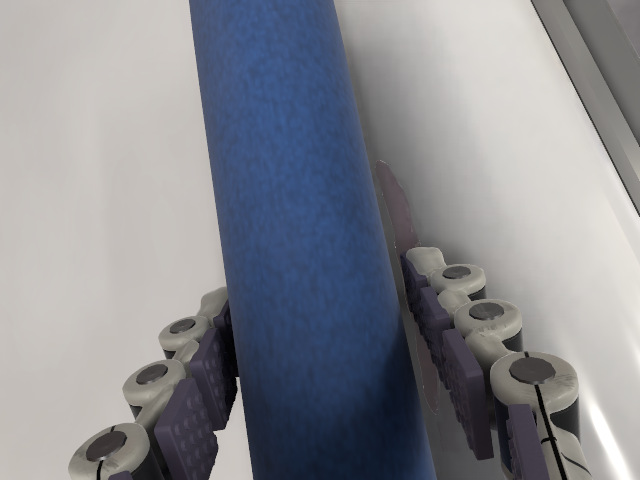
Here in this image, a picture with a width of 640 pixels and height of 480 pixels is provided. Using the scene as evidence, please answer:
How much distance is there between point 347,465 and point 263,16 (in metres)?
0.11

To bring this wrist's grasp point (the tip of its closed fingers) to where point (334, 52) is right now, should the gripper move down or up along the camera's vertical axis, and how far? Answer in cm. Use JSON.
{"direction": "up", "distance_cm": 8.0}

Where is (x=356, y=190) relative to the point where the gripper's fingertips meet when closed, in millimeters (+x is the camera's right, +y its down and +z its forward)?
(8, -39, -24)

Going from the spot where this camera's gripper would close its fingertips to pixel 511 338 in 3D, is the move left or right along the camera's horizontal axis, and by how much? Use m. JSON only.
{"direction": "right", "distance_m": 0.041}

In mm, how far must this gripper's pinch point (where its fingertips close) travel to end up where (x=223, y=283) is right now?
82

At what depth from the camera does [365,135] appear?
19.2cm

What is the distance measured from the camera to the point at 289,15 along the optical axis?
0.13 metres

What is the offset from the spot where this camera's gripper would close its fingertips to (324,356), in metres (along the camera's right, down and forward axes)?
(-0.001, 0.001, -0.041)

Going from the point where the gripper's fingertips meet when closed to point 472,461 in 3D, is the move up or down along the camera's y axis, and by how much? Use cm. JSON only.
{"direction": "down", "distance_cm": 5.0}

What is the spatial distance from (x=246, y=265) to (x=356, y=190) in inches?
1.36

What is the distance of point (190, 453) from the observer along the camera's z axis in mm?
102

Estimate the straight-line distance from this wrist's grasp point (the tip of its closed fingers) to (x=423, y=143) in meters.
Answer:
0.08

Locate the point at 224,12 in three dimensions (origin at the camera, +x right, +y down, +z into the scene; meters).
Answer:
(-0.026, -0.063, 0.129)

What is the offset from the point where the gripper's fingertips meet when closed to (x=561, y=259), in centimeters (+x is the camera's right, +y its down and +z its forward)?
(8.1, -1.9, 1.3)

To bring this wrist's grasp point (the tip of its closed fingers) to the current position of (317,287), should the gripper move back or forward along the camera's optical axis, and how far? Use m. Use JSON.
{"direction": "back", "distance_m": 0.037}

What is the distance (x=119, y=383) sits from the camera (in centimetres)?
23.6

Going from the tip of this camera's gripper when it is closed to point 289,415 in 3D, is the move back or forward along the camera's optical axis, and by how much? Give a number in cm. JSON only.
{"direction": "back", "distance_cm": 4.1}

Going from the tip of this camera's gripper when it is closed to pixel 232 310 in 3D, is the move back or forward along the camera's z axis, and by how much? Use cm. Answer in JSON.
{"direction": "back", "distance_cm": 2.2}

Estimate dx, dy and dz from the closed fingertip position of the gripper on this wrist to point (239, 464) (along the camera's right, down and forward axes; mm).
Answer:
(-36, 70, 53)

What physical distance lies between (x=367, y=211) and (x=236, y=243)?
36mm
